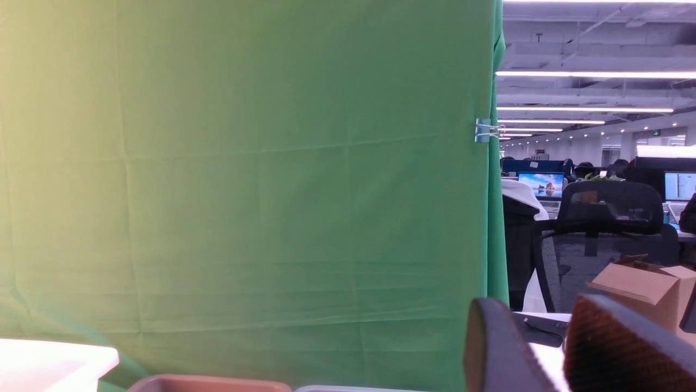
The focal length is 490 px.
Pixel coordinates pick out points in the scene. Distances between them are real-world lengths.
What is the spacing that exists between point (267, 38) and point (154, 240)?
333 millimetres

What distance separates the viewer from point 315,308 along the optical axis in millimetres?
715

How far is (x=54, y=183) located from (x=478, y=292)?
2.070ft

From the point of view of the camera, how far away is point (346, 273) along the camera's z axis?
70.3 centimetres

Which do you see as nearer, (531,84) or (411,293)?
(411,293)

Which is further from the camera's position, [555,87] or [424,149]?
[555,87]

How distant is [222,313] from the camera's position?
0.731 m

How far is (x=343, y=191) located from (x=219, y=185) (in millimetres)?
178

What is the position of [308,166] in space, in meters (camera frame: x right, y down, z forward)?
(-0.069, -0.053, 0.686)

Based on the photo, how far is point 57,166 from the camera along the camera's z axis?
2.359ft

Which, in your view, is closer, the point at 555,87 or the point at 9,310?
the point at 9,310

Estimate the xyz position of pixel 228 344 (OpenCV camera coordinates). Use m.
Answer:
(-0.194, 0.208, 0.736)

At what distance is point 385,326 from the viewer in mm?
708

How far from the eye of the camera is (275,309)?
722mm

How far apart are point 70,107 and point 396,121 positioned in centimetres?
46.3

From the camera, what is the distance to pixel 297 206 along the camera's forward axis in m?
0.696

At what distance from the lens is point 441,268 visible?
687 mm

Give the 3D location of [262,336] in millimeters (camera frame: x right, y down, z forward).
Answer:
(-142, 194, 730)

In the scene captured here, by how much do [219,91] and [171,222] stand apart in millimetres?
202

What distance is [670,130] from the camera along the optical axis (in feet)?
17.543

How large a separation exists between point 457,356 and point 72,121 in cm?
64.2
